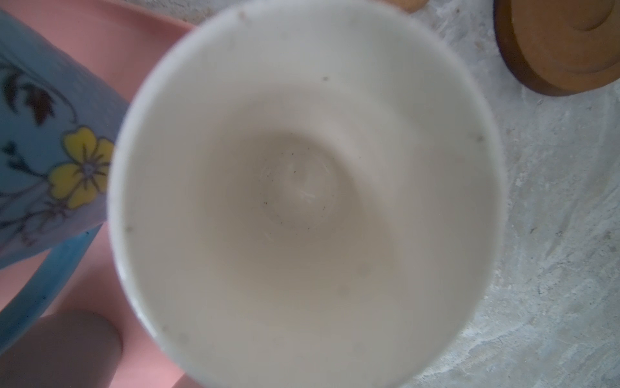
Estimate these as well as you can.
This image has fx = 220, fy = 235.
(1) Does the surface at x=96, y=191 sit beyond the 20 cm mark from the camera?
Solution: No
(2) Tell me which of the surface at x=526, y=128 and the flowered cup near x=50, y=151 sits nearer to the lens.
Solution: The flowered cup near x=50, y=151
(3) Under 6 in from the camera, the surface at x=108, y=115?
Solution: Yes
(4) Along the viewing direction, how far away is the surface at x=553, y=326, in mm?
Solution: About 183 mm
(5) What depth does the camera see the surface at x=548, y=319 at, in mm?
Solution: About 182 mm
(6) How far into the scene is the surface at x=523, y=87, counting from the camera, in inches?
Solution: About 5.9 in
